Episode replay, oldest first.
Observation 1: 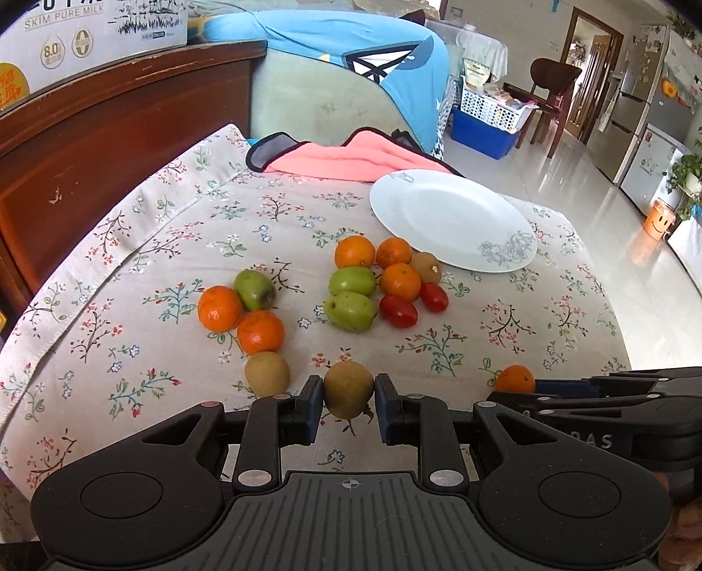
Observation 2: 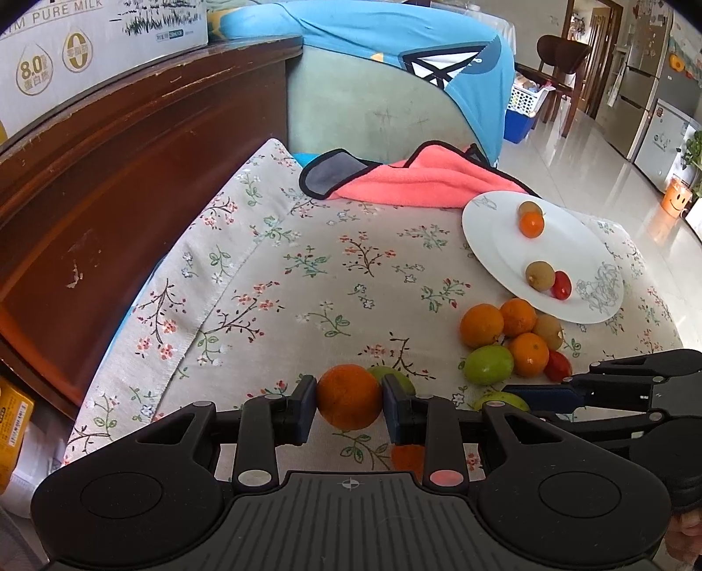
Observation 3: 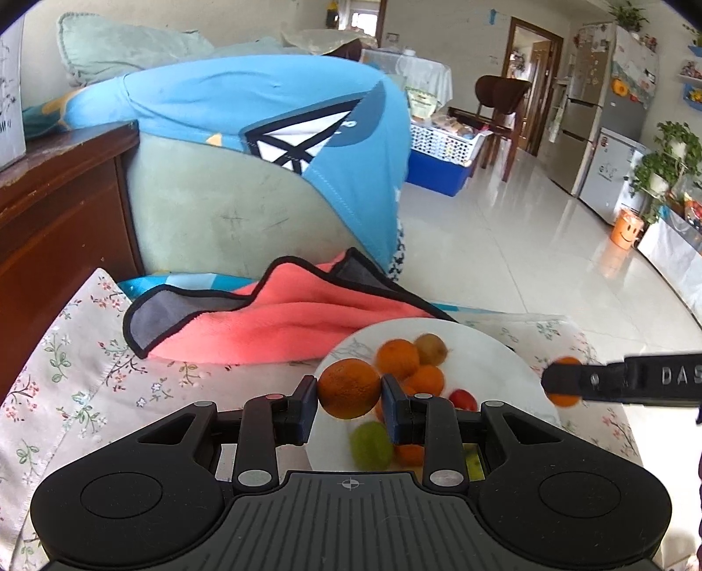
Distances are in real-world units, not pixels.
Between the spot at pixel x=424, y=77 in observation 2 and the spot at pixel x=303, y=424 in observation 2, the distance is forty-three centimetres.
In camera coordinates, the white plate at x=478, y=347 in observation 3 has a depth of twenty-eight centimetres.
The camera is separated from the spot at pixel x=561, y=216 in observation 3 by one hundred eighty-one centimetres.
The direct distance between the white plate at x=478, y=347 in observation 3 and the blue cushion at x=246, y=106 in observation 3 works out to thirty-one centimetres.
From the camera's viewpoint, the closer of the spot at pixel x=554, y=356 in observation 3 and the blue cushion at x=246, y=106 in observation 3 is the blue cushion at x=246, y=106 in observation 3.
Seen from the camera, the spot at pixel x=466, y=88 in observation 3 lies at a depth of three hundred forty-one centimetres.
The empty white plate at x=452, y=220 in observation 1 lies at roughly thirty-six centimetres from the camera.
